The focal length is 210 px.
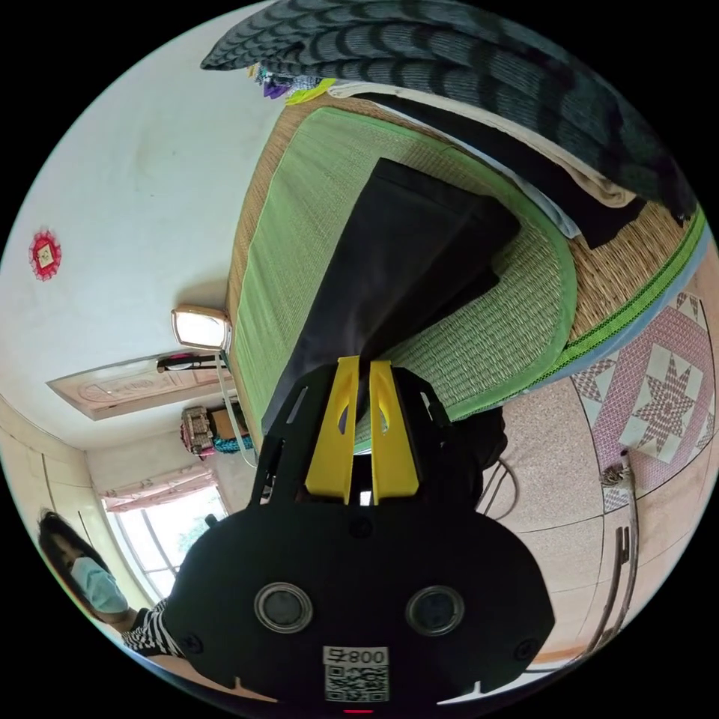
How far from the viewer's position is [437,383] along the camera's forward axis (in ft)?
0.696

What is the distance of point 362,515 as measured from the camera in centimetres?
4.7

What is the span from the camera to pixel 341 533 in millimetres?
43

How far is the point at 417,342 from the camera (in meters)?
0.222

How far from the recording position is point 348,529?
4.4cm

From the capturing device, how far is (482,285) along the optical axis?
0.525 feet
